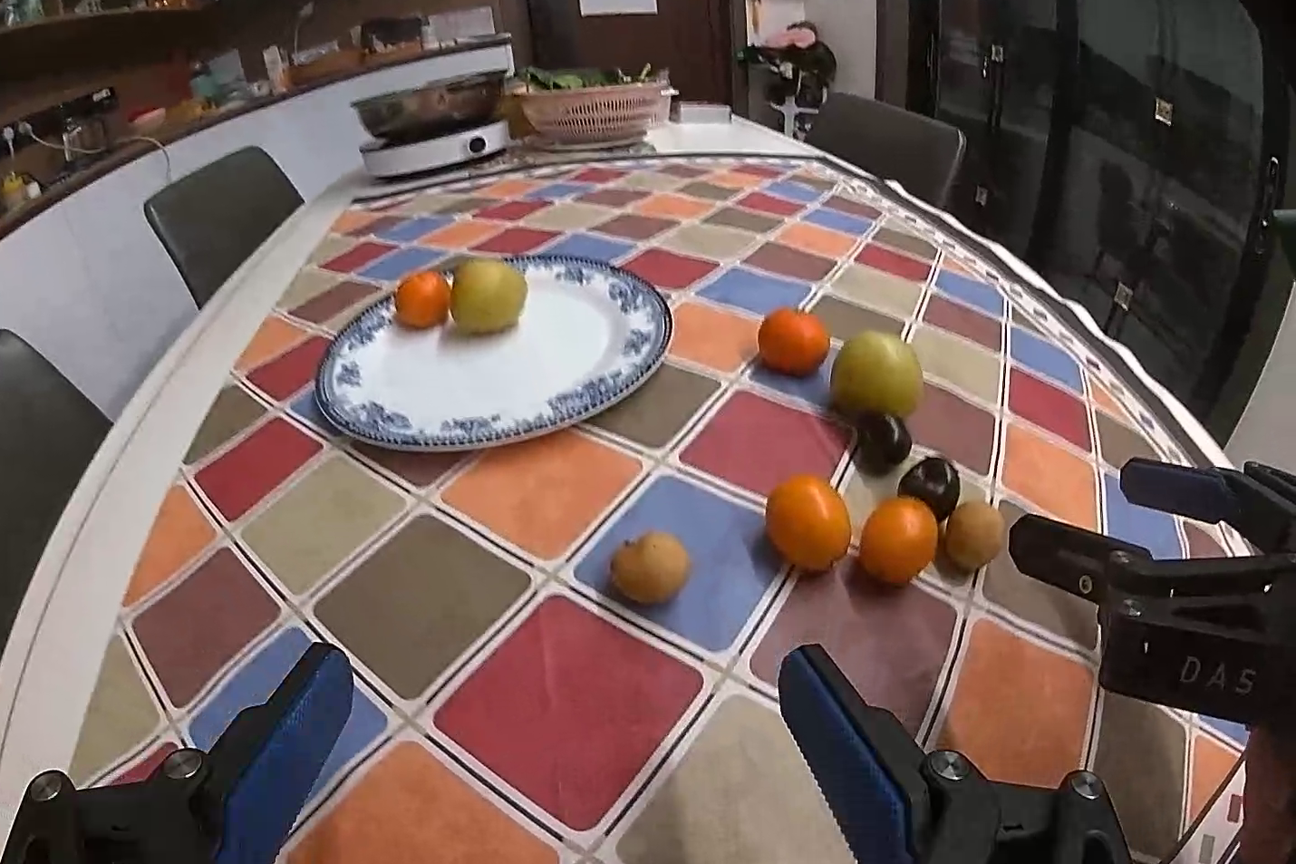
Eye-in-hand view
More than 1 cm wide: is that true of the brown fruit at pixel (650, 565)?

Yes

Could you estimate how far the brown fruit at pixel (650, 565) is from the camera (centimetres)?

Its depth is about 18.6 cm.

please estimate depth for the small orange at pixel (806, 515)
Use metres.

Looks like 0.187 m.

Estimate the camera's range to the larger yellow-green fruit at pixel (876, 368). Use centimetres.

Close to 22.7 cm.

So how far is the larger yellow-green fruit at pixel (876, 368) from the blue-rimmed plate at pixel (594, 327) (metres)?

approx 0.171 m

